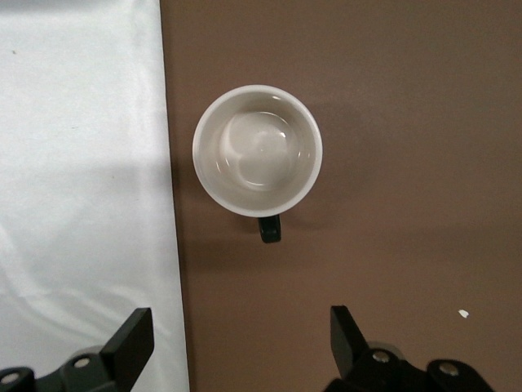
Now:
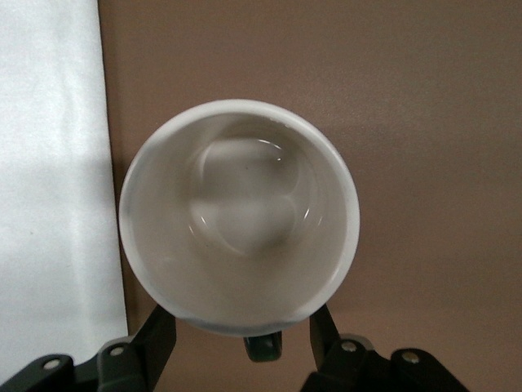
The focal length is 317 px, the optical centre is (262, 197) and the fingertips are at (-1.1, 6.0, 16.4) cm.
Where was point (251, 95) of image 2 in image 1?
[261, 82]
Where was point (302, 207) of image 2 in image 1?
[294, 158]
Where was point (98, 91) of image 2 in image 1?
[161, 80]
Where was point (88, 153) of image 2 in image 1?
[154, 121]
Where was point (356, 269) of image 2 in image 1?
[331, 204]
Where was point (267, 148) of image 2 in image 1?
[270, 117]
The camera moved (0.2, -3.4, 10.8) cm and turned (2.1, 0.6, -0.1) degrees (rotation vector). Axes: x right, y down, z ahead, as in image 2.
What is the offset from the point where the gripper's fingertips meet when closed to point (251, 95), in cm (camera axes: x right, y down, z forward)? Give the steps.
In image 1: (261, 82)
Lens distortion: small
With the camera's turn undone = (261, 82) rotated by (-2.1, -0.6, 0.1) degrees = (258, 95)
Parallax in x = 258 - 251 = 7 px, too small to triangulate
Depth by eye: about 19.9 cm
Right of the camera = (x - centre x) * depth / focal length = (251 - 262) * 19.9 / 317 = -0.7 cm
Down from the camera = (y - centre y) * depth / focal length = (95 - 197) * 19.9 / 317 = -6.4 cm
From the fingertips = (right, down, depth) - fingertips = (-0.7, -6.4, 19.9) - (-1.1, 6.0, 16.4) = (0.4, -12.4, 3.5) cm
Between the fingers? no
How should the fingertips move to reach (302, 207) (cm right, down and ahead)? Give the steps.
In image 1: (294, 158)
Lens distortion: small
With the camera's turn undone = (294, 158) rotated by (-2.1, -0.6, 0.1) degrees = (291, 170)
Parallax in y = 170 - 207 = -37 px
Pixels from centre = 170 - 197 = -27 px
Depth = (focal length * move down - pixels from centre * move ahead) / parallax = (317 * (-3.4) - (-27) * 10.8) / (-37) = (-1077.8 - (-291.6)) / (-37) = -786.2 / (-37) = 21.2 cm
Right of the camera = (x - centre x) * depth / focal length = (302 - 262) * 21.2 / 317 = 2.7 cm
Down from the camera = (y - centre y) * depth / focal length = (207 - 197) * 21.2 / 317 = 0.7 cm
From the fingertips = (right, down, depth) - fingertips = (2.7, 0.7, 21.2) - (-1.1, 6.0, 16.4) = (3.8, -5.3, 4.8) cm
Between the fingers? no
